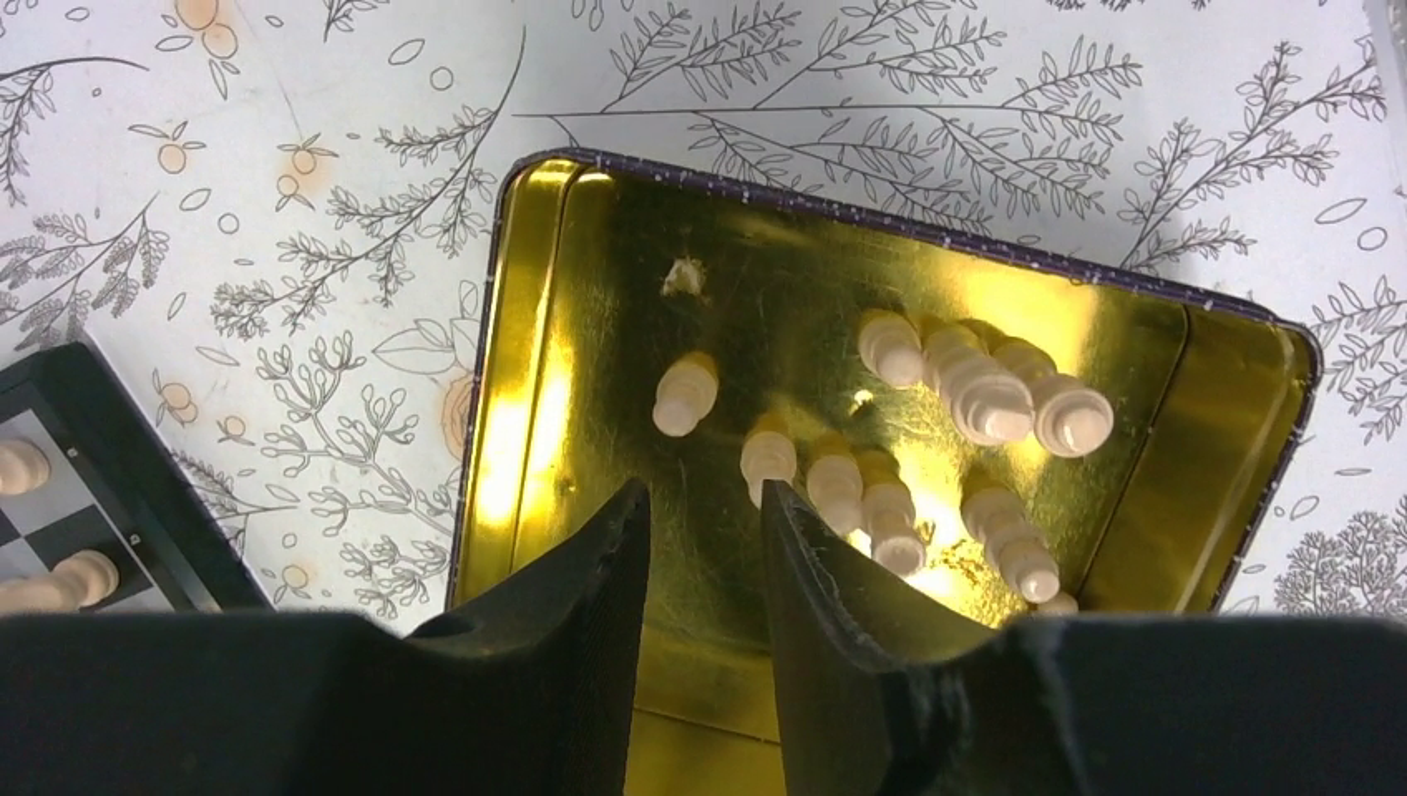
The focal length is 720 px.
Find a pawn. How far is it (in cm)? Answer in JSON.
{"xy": [686, 393], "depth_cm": 18.6}
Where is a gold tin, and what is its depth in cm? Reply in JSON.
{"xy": [661, 261], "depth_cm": 19.6}
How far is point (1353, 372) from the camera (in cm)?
18.9
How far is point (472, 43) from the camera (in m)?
0.187
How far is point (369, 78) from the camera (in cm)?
19.2
